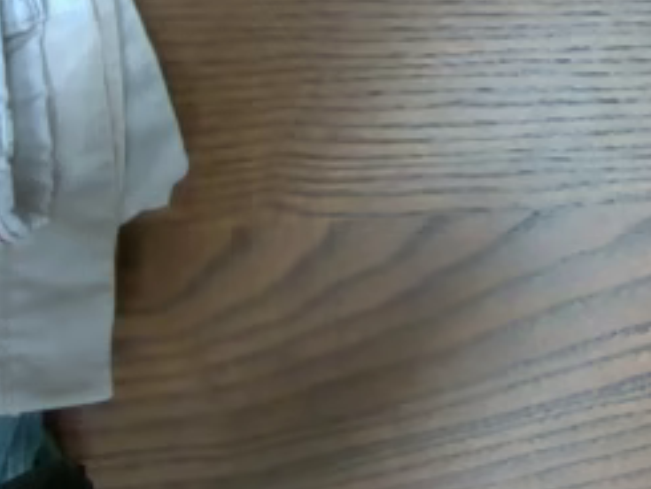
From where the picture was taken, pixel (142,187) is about 10.4 in away.
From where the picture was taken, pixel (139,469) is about 11.6 in away.
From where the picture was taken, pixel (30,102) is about 10.0 in away.
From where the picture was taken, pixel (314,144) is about 11.0 in away.
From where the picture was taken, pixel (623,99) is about 10.6 in away.
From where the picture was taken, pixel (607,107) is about 10.6 in away.
